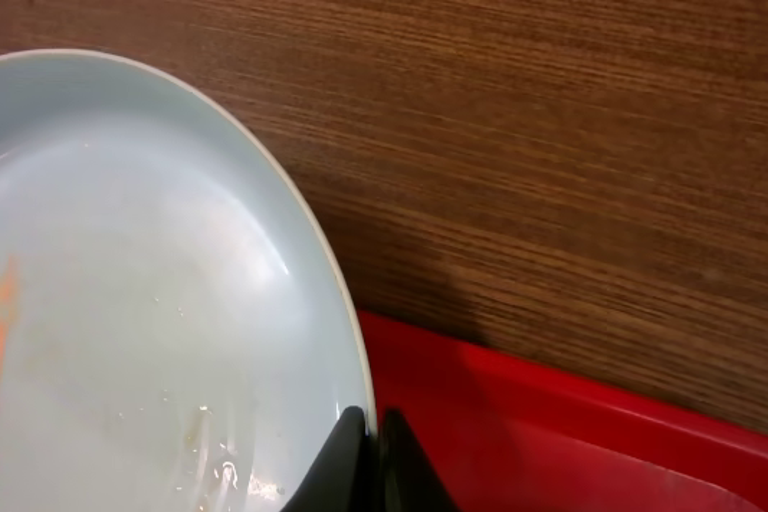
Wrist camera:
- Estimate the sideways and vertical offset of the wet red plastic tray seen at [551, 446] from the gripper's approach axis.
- You'd move 1.8 inches right and 0.9 inches down.
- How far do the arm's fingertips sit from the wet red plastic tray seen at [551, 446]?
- It measures 2.2 inches.
